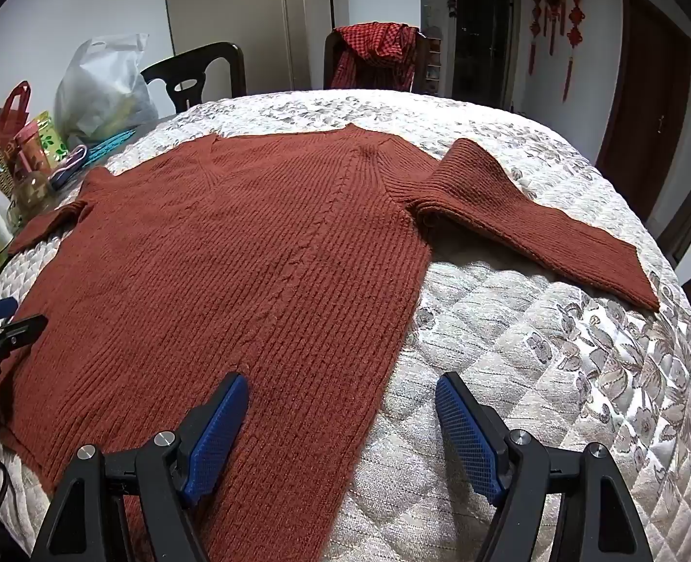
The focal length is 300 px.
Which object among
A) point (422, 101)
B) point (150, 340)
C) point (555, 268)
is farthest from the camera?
point (422, 101)

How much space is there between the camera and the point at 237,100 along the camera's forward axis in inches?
22.12

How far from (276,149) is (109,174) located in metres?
0.23

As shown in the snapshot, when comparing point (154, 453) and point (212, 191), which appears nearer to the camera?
point (154, 453)

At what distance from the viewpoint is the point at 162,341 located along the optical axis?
127 mm

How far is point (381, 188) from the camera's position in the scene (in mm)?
202

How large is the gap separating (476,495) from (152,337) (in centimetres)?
16.4

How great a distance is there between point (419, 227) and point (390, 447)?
12.4 cm

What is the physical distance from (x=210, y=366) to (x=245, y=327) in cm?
2.5

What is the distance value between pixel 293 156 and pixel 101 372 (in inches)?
9.36

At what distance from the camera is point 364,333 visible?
0.13 meters

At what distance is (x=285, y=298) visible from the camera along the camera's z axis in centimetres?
14.3

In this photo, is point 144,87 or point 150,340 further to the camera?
point 144,87

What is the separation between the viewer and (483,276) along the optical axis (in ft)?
0.53

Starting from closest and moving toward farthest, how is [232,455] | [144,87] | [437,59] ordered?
[232,455], [144,87], [437,59]

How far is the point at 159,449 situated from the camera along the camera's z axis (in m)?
0.06

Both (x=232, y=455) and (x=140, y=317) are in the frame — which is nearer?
(x=232, y=455)

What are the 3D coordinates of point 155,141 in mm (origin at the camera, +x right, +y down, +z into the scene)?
(-341, -262, 421)

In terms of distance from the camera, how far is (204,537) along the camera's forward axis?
0.223ft

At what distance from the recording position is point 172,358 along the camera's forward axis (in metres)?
0.12

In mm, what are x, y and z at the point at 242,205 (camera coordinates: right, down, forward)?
(-76, -57, 207)

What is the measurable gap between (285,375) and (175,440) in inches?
2.21

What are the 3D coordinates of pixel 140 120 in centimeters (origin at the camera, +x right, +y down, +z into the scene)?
(-58.9, -48.1, 62.7)
